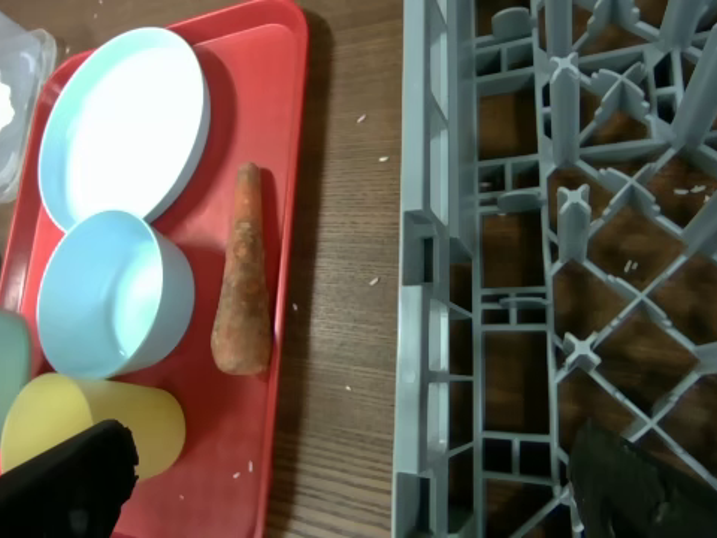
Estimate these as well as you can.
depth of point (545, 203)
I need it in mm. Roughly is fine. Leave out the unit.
249
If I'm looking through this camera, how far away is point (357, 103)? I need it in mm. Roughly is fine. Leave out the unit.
328
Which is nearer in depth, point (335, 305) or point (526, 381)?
point (526, 381)
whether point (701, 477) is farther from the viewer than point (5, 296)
Nope.
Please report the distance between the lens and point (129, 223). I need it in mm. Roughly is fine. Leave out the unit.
340
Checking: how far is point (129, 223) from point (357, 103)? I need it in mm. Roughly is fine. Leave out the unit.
181
